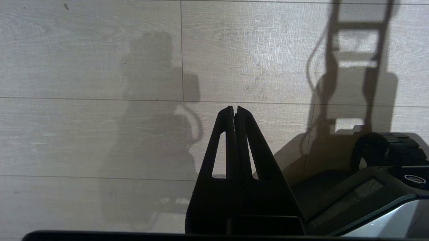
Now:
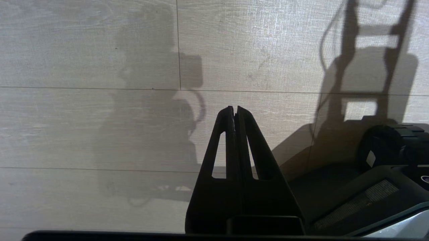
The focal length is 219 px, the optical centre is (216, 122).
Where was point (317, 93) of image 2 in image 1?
[310, 104]
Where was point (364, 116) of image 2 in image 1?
[354, 126]
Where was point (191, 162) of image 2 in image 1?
[191, 170]
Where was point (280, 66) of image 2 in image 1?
[274, 79]
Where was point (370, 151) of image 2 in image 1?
[362, 158]
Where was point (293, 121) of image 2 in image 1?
[289, 130]
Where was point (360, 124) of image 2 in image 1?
[352, 133]
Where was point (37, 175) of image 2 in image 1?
[42, 184]
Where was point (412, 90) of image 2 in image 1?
[397, 102]
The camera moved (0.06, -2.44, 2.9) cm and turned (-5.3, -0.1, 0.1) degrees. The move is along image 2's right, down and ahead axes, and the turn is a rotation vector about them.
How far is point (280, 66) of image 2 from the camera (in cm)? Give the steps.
In image 1: (274, 79)
Lens distortion: small
Corrected for the turn = (274, 79) rotated by (5.3, 0.1, -0.1) degrees = (276, 57)
Parallax in y = 57 - 66 = -9 px, too small to triangulate
Depth by eye ≈ 41.5 cm
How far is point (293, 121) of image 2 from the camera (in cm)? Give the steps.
In image 1: (289, 130)
Lens distortion: small
Corrected for the turn = (289, 130) rotated by (5.3, 0.1, -0.1) degrees = (289, 110)
Parallax in y = 110 - 121 = -11 px
Pixels from centre = 110 - 122 = -12 px
Depth = (focal length * move down - pixels from centre * move ahead) / parallax = (219 * (-2.44) - (-12) * 2.9) / (-11) = (-534.36 - (-34.8)) / (-11) = -499.56 / (-11) = 45.4 cm
